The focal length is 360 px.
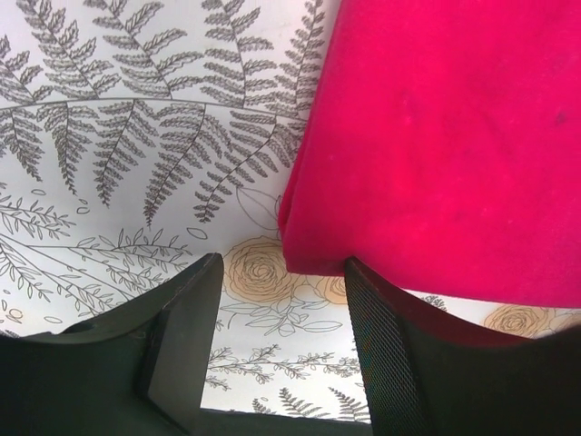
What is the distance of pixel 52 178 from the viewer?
0.135 m

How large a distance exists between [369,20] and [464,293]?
12.9 centimetres

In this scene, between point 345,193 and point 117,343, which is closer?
point 117,343

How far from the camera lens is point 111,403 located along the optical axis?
6.1cm

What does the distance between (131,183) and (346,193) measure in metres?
0.085

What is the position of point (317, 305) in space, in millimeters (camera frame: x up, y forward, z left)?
(-42, 180, -17)

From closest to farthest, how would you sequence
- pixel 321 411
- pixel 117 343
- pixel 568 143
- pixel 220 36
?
pixel 117 343
pixel 220 36
pixel 568 143
pixel 321 411

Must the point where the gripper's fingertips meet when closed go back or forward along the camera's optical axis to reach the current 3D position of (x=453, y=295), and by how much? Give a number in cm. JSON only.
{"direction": "forward", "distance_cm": 2.2}

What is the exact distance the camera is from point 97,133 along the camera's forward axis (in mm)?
127

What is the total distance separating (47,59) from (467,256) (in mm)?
179

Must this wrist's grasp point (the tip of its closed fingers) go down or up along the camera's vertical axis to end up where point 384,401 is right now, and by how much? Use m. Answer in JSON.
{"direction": "down", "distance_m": 0.028}

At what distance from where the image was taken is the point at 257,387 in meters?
0.213

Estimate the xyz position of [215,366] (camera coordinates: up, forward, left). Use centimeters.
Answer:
(-8.2, 19.9, 3.8)

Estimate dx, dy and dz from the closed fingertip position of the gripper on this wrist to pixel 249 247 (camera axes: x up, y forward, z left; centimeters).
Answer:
(0.6, 0.9, 1.4)

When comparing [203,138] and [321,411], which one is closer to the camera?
[203,138]

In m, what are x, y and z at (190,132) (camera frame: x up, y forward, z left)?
(0.032, 0.129, 0.034)

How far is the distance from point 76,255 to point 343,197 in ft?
0.386

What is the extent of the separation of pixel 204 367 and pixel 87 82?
105 mm

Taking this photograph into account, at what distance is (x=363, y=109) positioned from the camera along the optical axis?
0.127m

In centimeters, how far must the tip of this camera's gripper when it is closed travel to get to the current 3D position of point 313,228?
2.1

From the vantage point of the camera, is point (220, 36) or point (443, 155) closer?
point (220, 36)

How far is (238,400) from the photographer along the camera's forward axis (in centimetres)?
21.8

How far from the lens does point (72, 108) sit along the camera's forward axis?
0.122 meters

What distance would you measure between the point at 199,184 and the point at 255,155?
0.025 metres

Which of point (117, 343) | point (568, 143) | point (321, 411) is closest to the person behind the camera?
point (117, 343)

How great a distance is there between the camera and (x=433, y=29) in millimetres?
114

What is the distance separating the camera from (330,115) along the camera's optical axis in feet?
0.416
